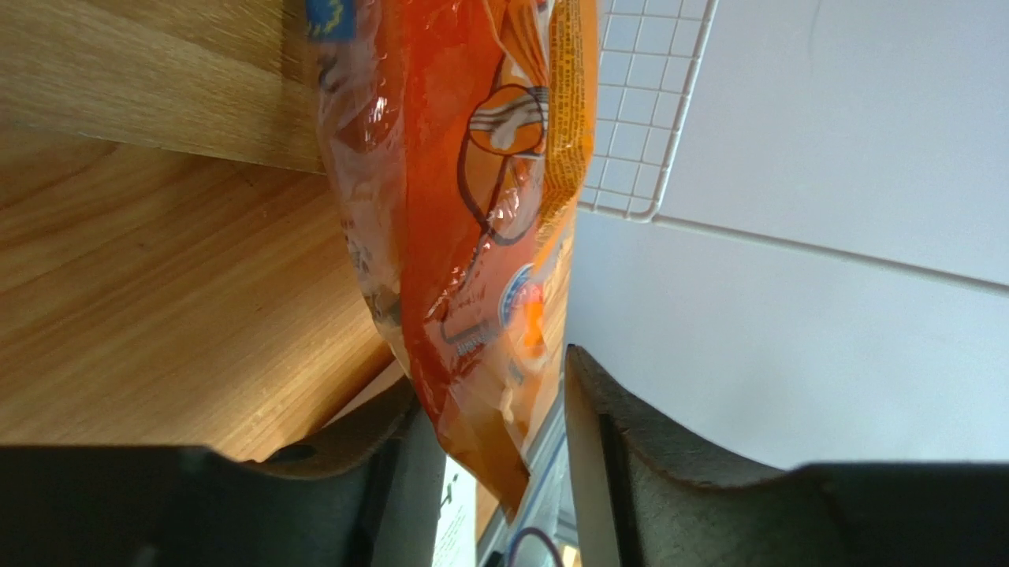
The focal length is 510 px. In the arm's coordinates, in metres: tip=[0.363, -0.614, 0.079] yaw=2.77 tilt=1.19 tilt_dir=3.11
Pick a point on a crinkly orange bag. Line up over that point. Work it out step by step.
Crinkly orange bag: pixel (457, 119)
Where the gripper would land: (348, 307)
Error right in the picture ≈ -0.032 m, after correcting for the viewing angle (in raw pixels, the point is right of the landing spot)
Error up in the picture ≈ 0.074 m
Picture right, in the arm's axes = (cos(yaw), sin(yaw)) = (cos(2.77), sin(2.77)) = (-0.932, 0.363)
Picture up, in the arm's axes = (-sin(yaw), cos(yaw)) = (-0.363, -0.932)
Move = error right · picture right + error up · picture up = -0.032 · (-0.932, 0.363) + 0.074 · (-0.363, -0.932) = (0.003, -0.081) m
Target = tip + move = (0.363, -0.614) + (0.003, -0.081) = (0.366, -0.695) m
Length of the move = √(0.003² + (-0.081)²) = 0.081 m
Lined up already (within 0.02 m)? 0.081 ≥ 0.02, so no
